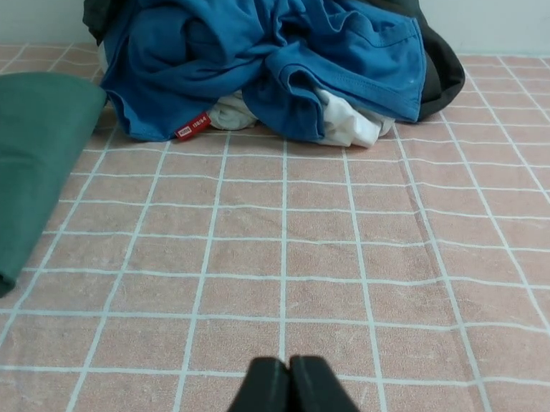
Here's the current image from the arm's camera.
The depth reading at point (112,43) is 539 millimetres.
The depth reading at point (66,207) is 443 millimetres.
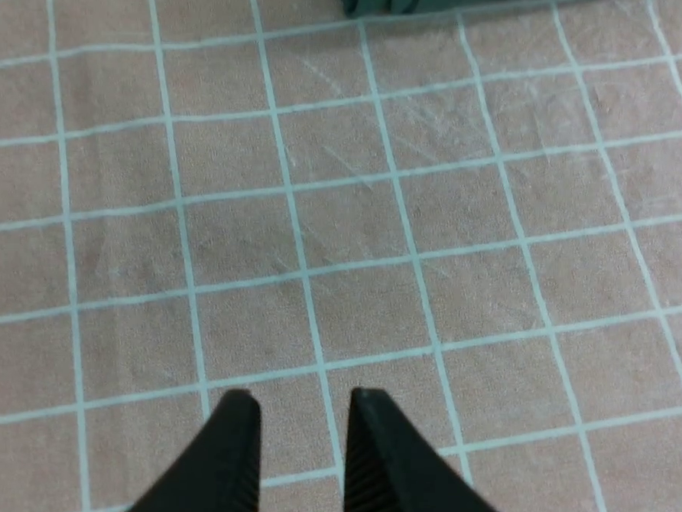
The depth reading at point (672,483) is 276 millimetres.
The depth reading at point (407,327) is 286 millimetres.
